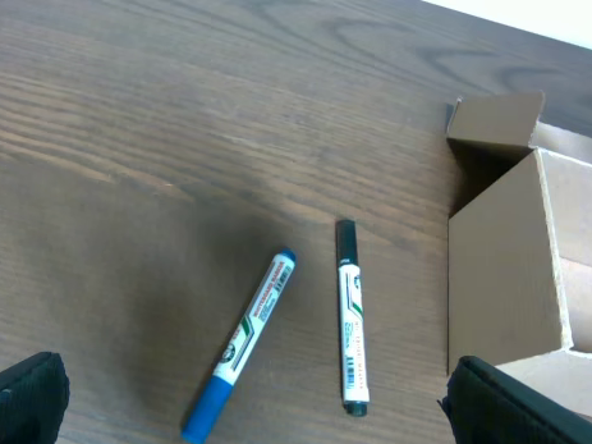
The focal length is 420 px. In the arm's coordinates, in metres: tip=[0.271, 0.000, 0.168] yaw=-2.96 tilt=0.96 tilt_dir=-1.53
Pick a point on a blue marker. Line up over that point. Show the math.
Blue marker: at (216, 394)
Going straight down, the gripper lands at: (196, 424)
Gap right in the picture ≈ 0.011 m
Gap up in the picture ≈ 0.016 m
Picture right, in the arm's axes = (cos(yaw), sin(yaw)) = (cos(-2.96), sin(-2.96)) = (-0.984, -0.181)
Picture up, in the arm's axes = (-sin(yaw), cos(yaw)) = (0.181, -0.984)
Move = gap right × picture right + gap up × picture up = 0.011 × (-0.984, -0.181) + 0.016 × (0.181, -0.984) = (-0.008, -0.018) m
New position = tip + move = (0.271, 0.000) + (-0.008, -0.018) = (0.263, -0.018) m
Distance to move = √((-0.008)² + (-0.018)²) = 0.01970 m
Lined up already (within 0.02 m)? 0.01970 < 0.02, so yes
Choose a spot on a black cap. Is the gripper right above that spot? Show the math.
Black cap: at (347, 234)
Going straight down, the gripper lands at: (196, 424)
Gap right in the picture ≈ 0.105 m
Gap up in the picture ≈ 0.133 m
Picture right, in the arm's axes = (cos(yaw), sin(yaw)) = (cos(-2.96), sin(-2.96)) = (-0.984, -0.181)
Picture up, in the arm's axes = (-sin(yaw), cos(yaw)) = (0.181, -0.984)
Move = gap right × picture right + gap up × picture up = 0.105 × (-0.984, -0.181) + 0.133 × (0.181, -0.984) = (-0.079, -0.150) m
New position = tip + move = (0.271, 0.000) + (-0.079, -0.150) = (0.192, -0.150) m
Distance to move = √((-0.079)² + (-0.150)²) = 0.170 m
Lined up (within 0.02 m)? 0.170 ≥ 0.02, so no
